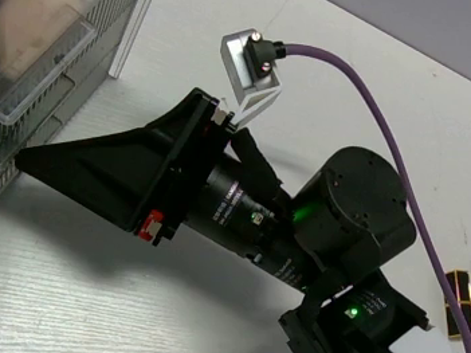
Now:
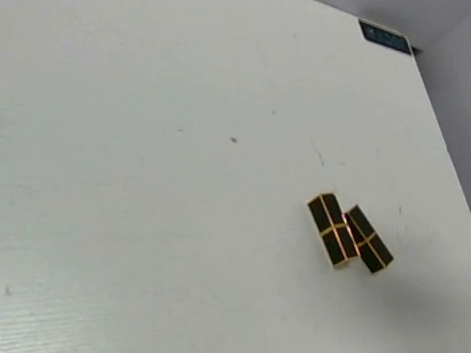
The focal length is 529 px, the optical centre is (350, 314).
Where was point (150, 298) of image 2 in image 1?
hidden
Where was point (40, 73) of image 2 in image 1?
[261, 122]
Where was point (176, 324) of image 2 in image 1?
hidden
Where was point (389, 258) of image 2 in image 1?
out of view
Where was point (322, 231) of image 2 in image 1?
[447, 303]
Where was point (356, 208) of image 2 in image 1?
out of view
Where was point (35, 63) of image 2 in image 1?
[260, 114]
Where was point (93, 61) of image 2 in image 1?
[302, 119]
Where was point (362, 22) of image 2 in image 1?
out of view
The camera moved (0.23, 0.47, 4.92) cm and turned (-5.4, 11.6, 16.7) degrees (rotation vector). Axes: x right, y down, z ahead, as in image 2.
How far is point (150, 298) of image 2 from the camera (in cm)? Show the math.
In image 1: hidden, so can't triangulate
Depth by eye ≈ 40.2 cm
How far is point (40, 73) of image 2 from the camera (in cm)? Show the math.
In image 1: (261, 122)
Lens distortion: too large to triangulate
Depth by eye ≈ 39.6 cm
